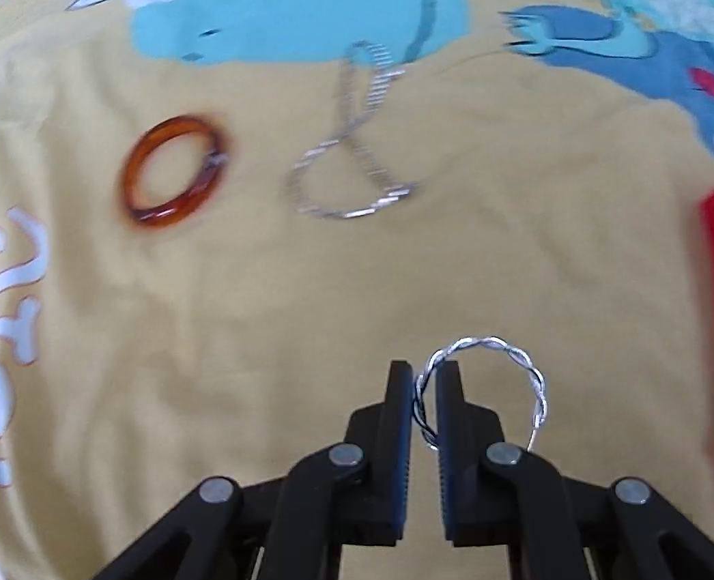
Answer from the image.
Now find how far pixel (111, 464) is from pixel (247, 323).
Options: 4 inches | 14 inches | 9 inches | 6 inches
4 inches

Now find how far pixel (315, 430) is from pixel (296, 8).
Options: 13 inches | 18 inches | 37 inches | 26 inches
13 inches

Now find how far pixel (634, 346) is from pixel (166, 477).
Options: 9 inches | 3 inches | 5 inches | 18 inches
9 inches

